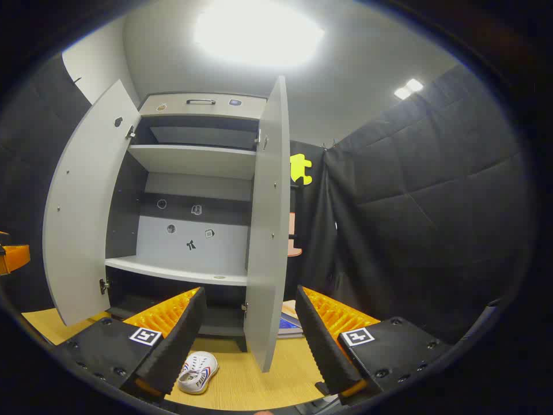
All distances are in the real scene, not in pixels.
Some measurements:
The straight-line distance between the spot at (178, 135) and the spot at (316, 246) is 42.8 inches.
The straight-line distance between the spot at (124, 178) and the spot at (199, 264) is 19.3 inches.
The straight-line distance between the spot at (156, 272) and the spot at (137, 136) is 21.6 inches.
The camera sees the spot at (156, 272) at a depth of 15.9 inches.
